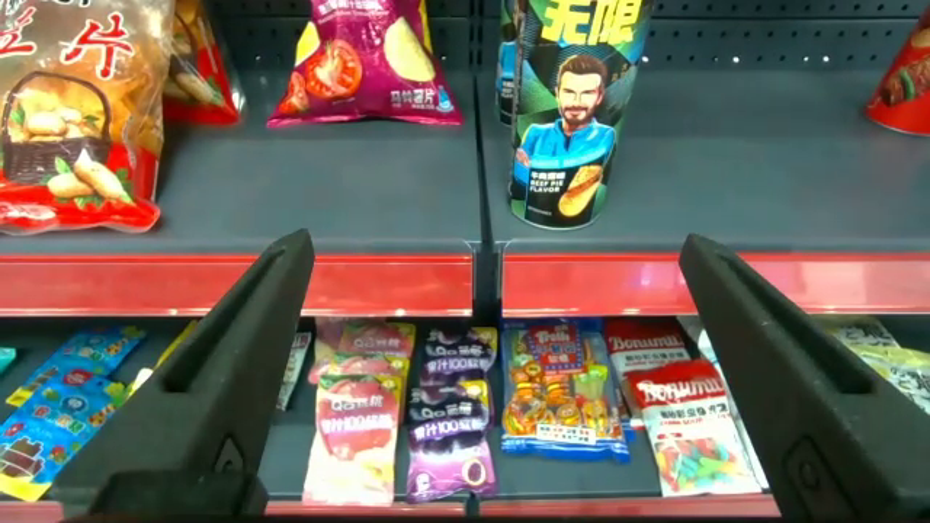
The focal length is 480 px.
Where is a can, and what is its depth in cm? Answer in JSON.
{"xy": [579, 35], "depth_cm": 22.6}
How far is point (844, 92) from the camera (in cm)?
47.1
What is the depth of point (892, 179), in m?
0.348
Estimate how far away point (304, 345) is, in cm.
73.1
